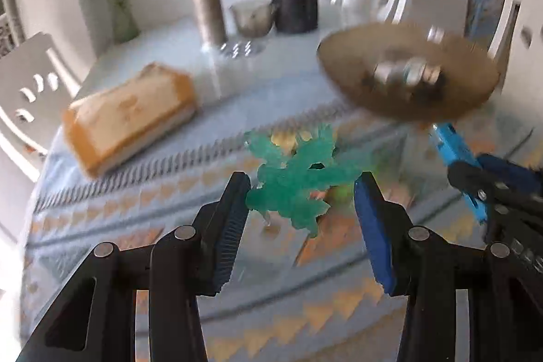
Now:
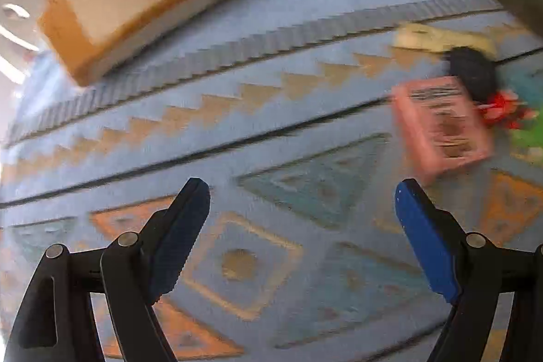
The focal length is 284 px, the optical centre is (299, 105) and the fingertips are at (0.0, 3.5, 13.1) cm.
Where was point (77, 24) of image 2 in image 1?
[90, 142]
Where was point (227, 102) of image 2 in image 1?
[173, 187]
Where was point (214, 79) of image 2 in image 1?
[166, 175]
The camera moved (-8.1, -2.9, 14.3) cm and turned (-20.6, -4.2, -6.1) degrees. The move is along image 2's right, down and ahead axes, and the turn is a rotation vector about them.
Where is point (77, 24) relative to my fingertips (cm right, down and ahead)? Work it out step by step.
Match in image 1: (90, 142)
Lens distortion: too large to triangulate
Depth ≈ 14.7 cm
Right of the camera ≈ -15.5 cm
Down from the camera ≈ -5.7 cm
From the fingertips = (right, down, depth) - fingertips = (-15.5, -5.7, 14.7) - (0.0, 3.5, 13.1) = (-15.5, -9.2, 1.6) cm
If I closed now, would that point be between the fingertips? no
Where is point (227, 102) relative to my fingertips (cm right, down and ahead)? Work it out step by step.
Match in image 1: (173, 187)
Lens distortion: too large to triangulate
Depth ≈ 17.4 cm
Right of the camera = (x - centre x) * depth / focal length = (227 - 299) * 17.4 / 284 = -4.4 cm
Down from the camera = (y - centre y) * depth / focal length = (102 - 105) * 17.4 / 284 = -0.2 cm
From the fingertips = (right, down, depth) - fingertips = (-4.4, -0.2, 17.4) - (0.0, 3.5, 13.1) = (-4.4, -3.7, 4.3) cm
If I closed now, would that point be between the fingertips? no
